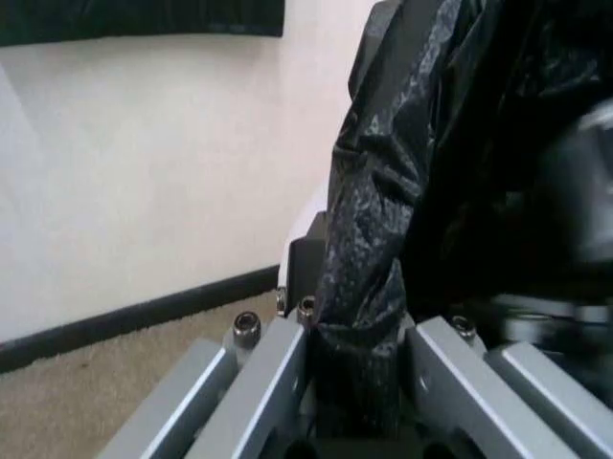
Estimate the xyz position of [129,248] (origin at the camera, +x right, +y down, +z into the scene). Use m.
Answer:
(-0.283, 0.018, 0.494)

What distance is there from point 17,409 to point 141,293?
0.222 metres

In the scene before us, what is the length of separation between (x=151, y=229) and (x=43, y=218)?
13.5 cm

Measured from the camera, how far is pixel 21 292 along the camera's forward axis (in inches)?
18.22

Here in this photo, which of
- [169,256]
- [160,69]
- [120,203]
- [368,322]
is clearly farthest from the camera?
[169,256]

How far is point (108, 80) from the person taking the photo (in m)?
0.363

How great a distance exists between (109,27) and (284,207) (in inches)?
12.97

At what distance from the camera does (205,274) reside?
59.0 centimetres

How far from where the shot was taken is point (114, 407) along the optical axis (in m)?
0.513

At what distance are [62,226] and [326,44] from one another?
0.421 meters

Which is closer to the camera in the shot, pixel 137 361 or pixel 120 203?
pixel 120 203

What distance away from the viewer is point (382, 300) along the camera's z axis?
8.5cm

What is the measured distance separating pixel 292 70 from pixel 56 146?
0.312m

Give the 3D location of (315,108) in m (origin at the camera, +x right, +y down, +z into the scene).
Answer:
(0.016, -0.147, 0.489)

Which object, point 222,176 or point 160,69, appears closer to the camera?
point 160,69

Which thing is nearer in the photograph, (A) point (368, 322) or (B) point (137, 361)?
(A) point (368, 322)

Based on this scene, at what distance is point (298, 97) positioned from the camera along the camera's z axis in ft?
1.534

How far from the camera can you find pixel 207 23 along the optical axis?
0.349 m

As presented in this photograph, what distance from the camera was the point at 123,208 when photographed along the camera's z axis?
45.4cm

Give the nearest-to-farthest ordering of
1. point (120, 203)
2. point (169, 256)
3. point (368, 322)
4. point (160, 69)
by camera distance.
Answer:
point (368, 322), point (160, 69), point (120, 203), point (169, 256)

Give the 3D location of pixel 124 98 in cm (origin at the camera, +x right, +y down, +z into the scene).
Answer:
(-22.4, -12.5, 38.0)

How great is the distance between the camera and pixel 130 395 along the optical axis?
527mm

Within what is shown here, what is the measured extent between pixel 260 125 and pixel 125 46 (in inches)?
7.28
